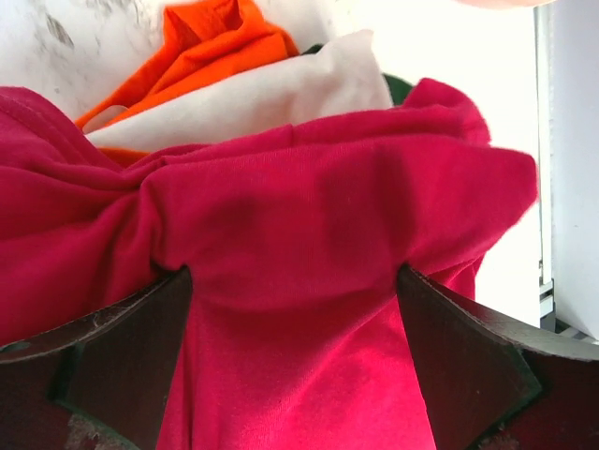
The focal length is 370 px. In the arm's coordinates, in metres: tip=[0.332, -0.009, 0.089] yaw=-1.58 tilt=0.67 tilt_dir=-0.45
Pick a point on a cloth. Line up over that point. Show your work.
Cloth: pixel (292, 224)
Where the gripper would land: (293, 277)
Error right in the image ~ -0.003 m
Error up in the image ~ 0.024 m
Image right, in the arm's axes = (cos(yaw), sin(yaw)) = (cos(-1.58), sin(-1.58)) = (-0.009, -1.000)
Image up, in the arm's axes = (-sin(yaw), cos(yaw)) = (1.000, -0.009)
Move = error right * image right + error up * image up = -0.003 * (-0.009, -1.000) + 0.024 * (1.000, -0.009) = (0.024, 0.003) m
Target = tip + move = (0.332, -0.009) + (0.024, 0.003) = (0.356, -0.006) m
Distance to move = sqrt(0.024**2 + 0.003**2) = 0.024 m
Lined up before moving (within 0.02 m)? 0.024 >= 0.02, so no
